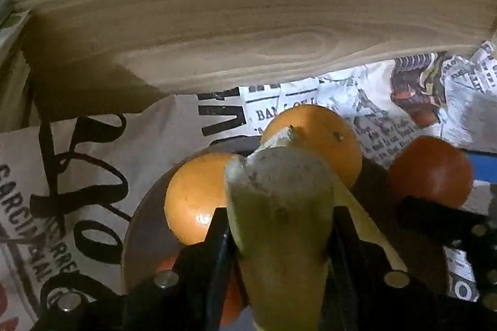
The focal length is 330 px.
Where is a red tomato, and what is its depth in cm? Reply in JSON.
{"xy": [430, 170], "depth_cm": 15.6}
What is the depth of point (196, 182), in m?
0.169
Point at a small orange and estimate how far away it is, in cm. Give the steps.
Position in the image: (325, 133)
Edges: (276, 115), (362, 160)
Size in the image = sqrt((362 - 276)**2 + (160 - 115)**2) = 97 px
Actual size ~ 6.1 cm
Distance from the camera = focal length * actual size / size in the image = 330 * 6.1 / 97 = 20.8 cm
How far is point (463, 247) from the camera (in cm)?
12.6
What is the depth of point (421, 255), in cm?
18.9
